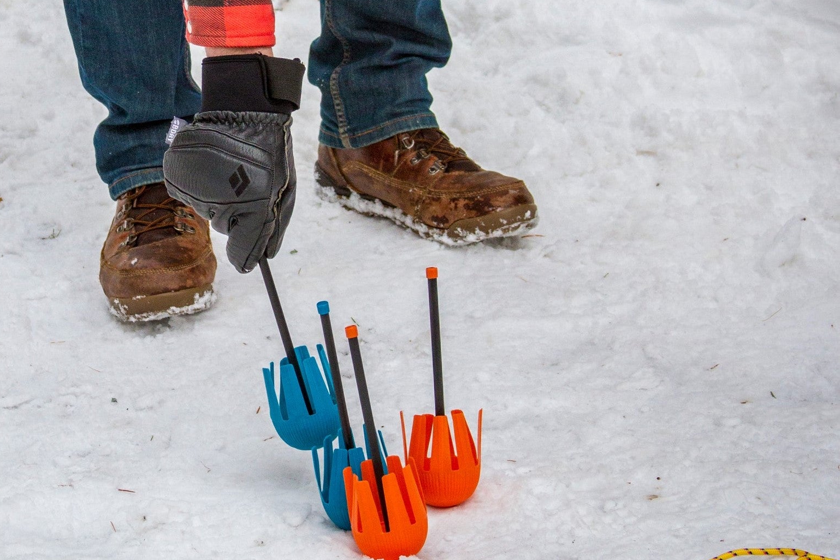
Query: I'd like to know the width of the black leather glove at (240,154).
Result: Approx. 0.4 feet.
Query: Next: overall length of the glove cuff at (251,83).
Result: Approx. 0.4 feet.
